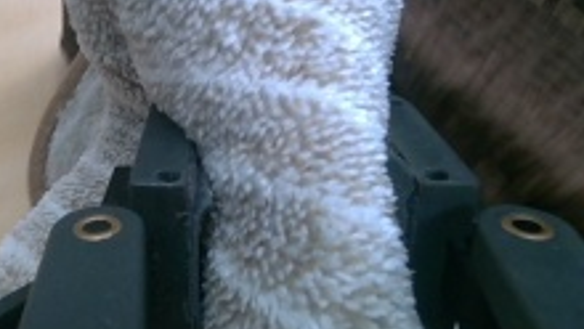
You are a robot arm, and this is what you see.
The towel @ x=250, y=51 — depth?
0.082 m

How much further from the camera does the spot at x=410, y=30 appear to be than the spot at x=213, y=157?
0.195 m

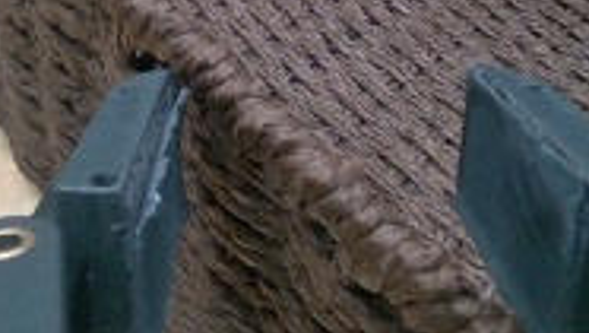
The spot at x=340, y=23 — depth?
0.268 m

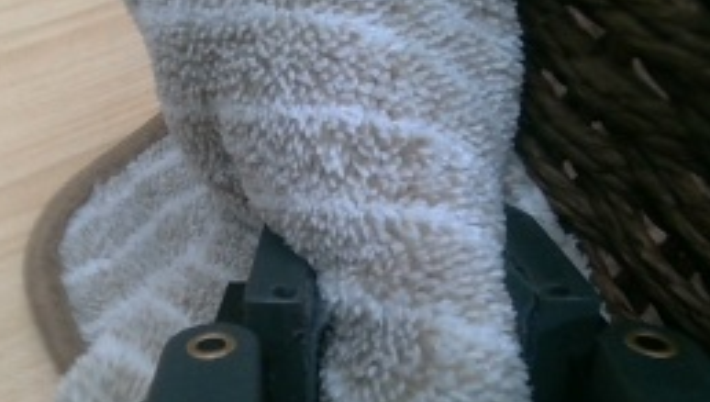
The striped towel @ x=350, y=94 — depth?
0.083 m

